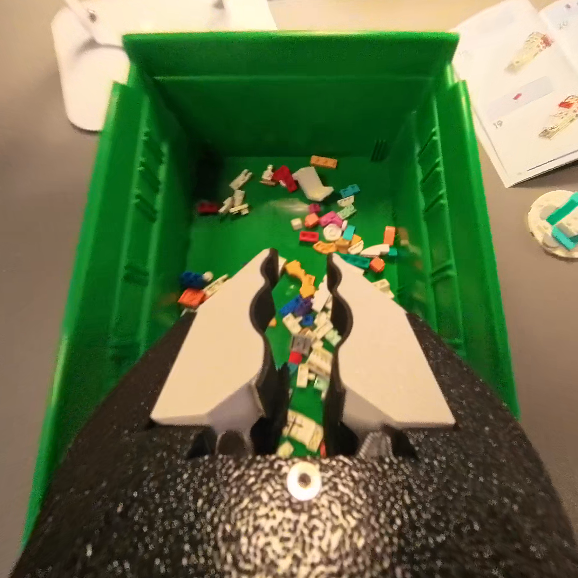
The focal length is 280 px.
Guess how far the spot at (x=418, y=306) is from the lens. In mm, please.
approx. 202 mm

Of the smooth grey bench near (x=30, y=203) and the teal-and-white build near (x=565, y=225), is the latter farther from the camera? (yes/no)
no

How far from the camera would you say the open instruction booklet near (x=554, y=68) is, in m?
approx. 0.246 m

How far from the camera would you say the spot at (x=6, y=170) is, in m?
approx. 0.280 m

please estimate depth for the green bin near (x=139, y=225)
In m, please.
approx. 0.190 m

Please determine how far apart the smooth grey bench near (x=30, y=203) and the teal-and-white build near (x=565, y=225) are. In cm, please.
approx. 47.5 cm

